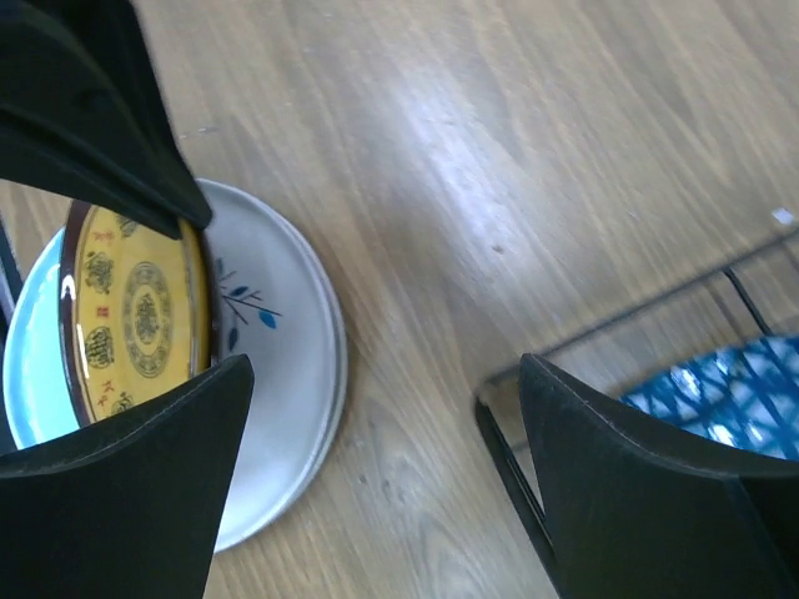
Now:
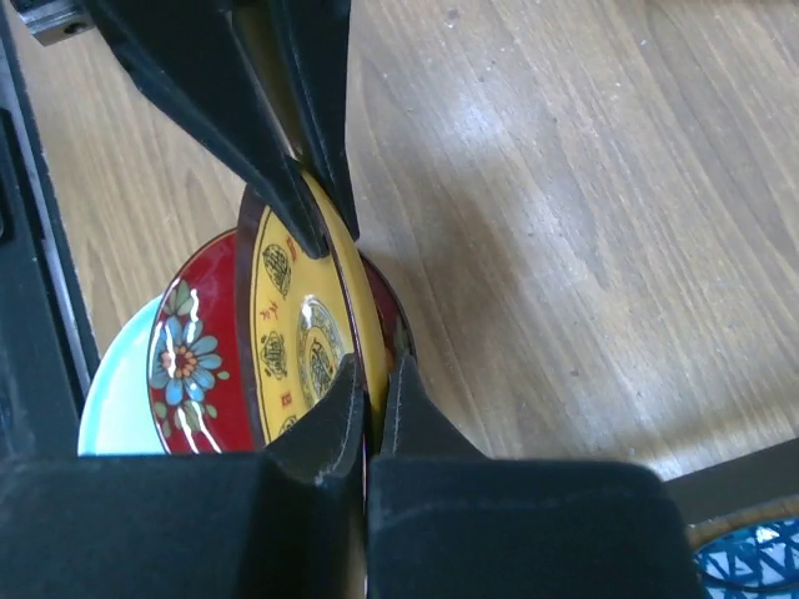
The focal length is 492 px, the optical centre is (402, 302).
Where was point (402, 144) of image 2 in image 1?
[324, 49]
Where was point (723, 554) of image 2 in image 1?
[640, 395]
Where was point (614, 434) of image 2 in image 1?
[538, 303]
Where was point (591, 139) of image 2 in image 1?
[501, 28]
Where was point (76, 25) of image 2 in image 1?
moved
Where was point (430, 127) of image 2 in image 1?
[349, 31]
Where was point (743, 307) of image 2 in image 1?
[649, 170]
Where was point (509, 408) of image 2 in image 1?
[438, 289]
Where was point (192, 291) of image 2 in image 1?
hidden
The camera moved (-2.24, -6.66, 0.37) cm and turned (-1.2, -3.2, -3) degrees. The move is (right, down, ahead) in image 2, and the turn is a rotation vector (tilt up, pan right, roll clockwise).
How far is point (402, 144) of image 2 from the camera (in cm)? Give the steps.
Same point in image 1: (324, 49)
Lens distortion: small
With the camera's turn undone = (324, 49) rotated by (1.2, 3.2, 3) degrees = (365, 34)
Disparity in y = 34 - 144 = -110 px
Pixels from centre = 34 - 302 = -268 px
Depth = (focal length × move down - pixels from centre × move ahead) / disparity = (492 × (-6.66) - (-268) × 0.37) / (-110) = (-3276.72 - (-99.16)) / (-110) = -3177.56 / (-110) = 28.9 cm
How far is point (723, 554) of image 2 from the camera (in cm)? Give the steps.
Same point in image 1: (640, 395)
Lens distortion: small
With the camera's turn undone = (640, 395) rotated by (1.2, 3.2, 3) degrees = (669, 400)
Disparity in y = 400 - 554 = -154 px
Pixels from centre = 400 - 302 = 98 px
Depth = (focal length × move down - pixels from centre × move ahead) / disparity = (492 × (-6.66) - 98 × 0.37) / (-154) = (-3276.72 - 36.26) / (-154) = -3312.98 / (-154) = 21.5 cm
